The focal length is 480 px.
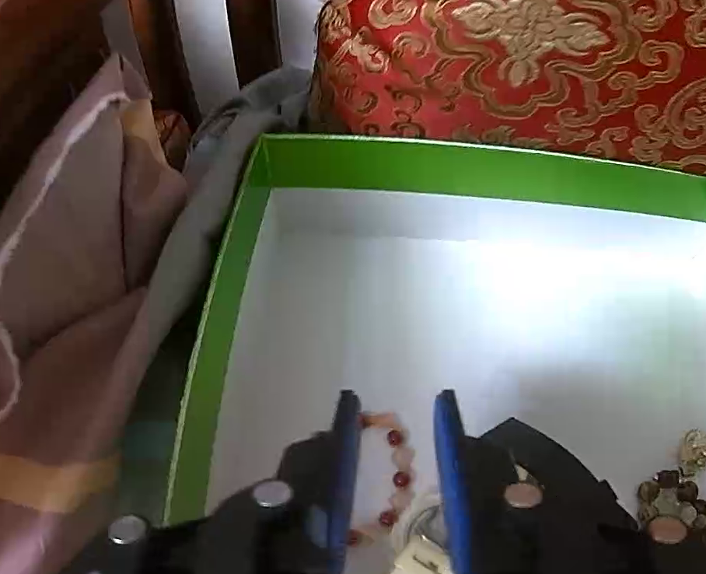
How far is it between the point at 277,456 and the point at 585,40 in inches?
8.85

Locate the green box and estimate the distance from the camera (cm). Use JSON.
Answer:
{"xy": [473, 162], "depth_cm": 22.2}

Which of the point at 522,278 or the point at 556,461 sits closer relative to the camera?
the point at 556,461

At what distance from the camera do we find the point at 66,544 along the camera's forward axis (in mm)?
113

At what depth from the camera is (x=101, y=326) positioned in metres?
0.147

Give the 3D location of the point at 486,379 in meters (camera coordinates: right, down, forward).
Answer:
(0.065, 0.046, 0.227)

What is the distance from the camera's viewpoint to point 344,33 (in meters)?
0.217

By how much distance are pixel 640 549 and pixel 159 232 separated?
178 mm

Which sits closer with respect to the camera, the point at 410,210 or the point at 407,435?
the point at 407,435

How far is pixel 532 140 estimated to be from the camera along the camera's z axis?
21.1 cm

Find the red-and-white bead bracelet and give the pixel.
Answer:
(391, 474)

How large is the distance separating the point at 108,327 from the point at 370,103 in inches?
6.41

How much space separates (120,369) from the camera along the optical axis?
0.452 ft

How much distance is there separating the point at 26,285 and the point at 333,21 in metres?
0.193

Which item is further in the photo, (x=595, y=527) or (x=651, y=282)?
(x=651, y=282)

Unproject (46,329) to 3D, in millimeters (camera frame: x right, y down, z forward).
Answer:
(-96, 13, 126)

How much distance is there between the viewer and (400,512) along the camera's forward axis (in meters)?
0.193

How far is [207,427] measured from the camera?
16.7 centimetres

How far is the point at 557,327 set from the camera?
239mm
